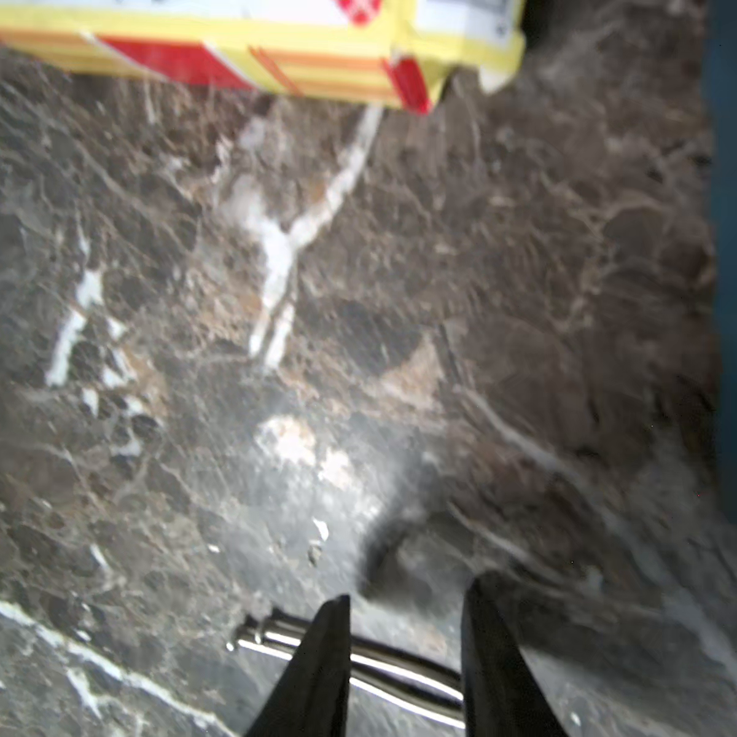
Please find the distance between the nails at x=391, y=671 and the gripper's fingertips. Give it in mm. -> I estimate 23 millimetres.
